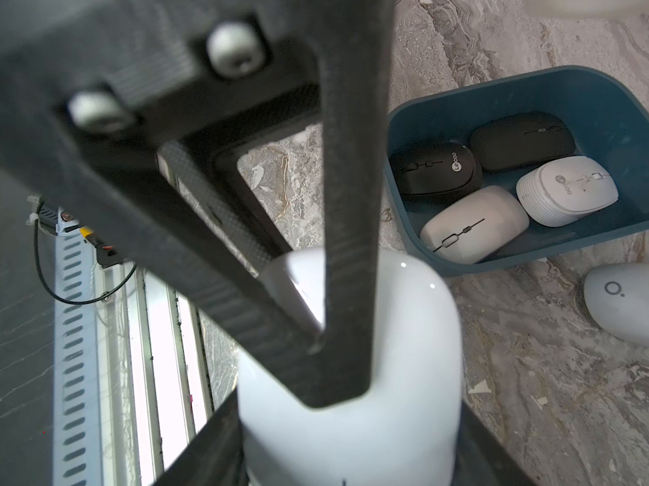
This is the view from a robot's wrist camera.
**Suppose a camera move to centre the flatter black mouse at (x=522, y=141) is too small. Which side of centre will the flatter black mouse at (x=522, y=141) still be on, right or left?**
Right.

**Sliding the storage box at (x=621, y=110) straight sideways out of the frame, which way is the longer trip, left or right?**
Left.

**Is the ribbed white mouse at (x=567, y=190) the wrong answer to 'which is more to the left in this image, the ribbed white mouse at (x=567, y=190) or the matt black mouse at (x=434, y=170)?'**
Yes.

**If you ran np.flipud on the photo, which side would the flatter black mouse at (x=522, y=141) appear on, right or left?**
Right.

